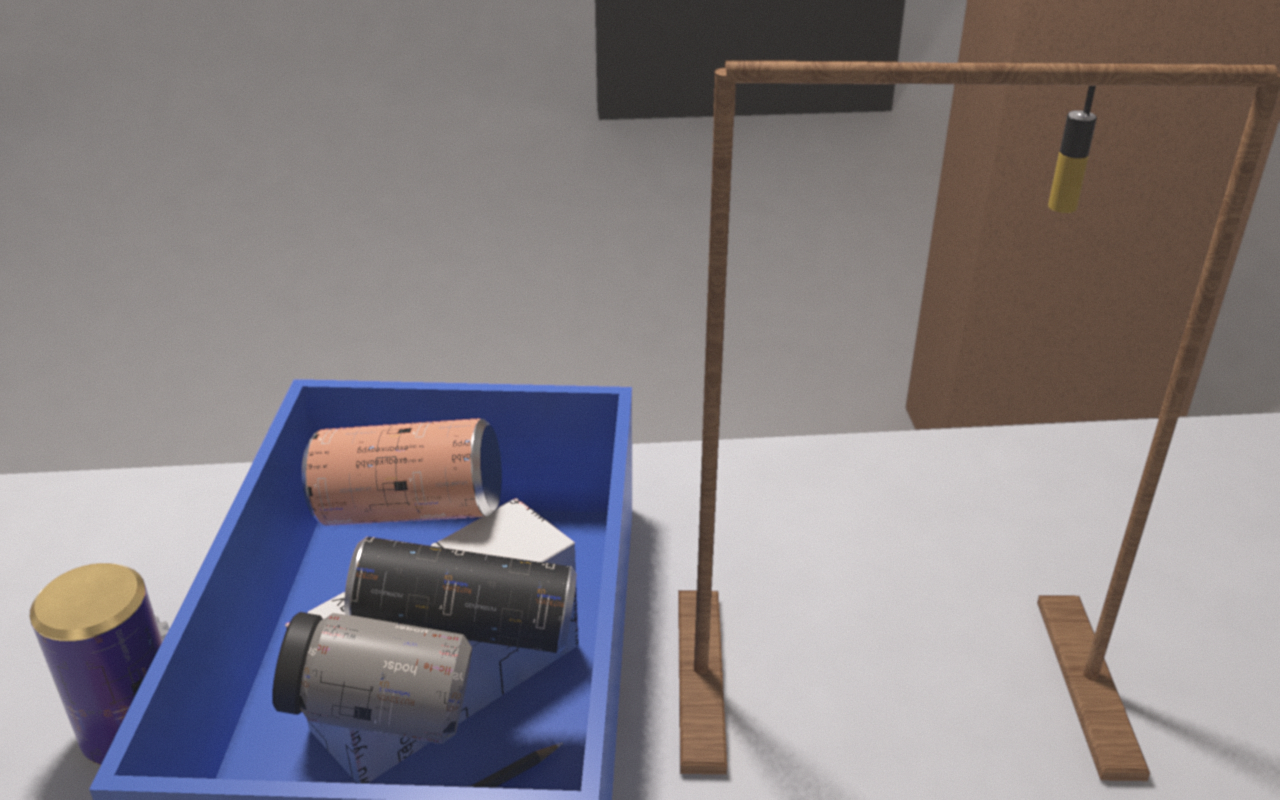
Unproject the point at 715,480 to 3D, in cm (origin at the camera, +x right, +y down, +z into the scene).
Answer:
(4.6, 4.9, 73.5)

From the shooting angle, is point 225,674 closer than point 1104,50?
Yes

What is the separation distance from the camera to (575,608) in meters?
0.839

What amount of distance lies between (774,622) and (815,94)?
2988mm

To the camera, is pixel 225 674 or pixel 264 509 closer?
pixel 225 674

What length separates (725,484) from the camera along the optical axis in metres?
1.019

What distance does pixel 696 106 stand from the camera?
3630mm

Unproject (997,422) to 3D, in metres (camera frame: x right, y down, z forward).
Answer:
(0.630, 0.040, 2.138)

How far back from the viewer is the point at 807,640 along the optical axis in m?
0.871

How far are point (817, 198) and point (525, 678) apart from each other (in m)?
2.518

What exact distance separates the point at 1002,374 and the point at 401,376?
1179 millimetres

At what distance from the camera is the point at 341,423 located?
0.943m

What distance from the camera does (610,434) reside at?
93.9cm

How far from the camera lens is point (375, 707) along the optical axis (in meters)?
0.652

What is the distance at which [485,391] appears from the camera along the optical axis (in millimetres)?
920

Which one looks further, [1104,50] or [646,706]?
[1104,50]

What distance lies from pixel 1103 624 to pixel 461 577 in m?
0.419
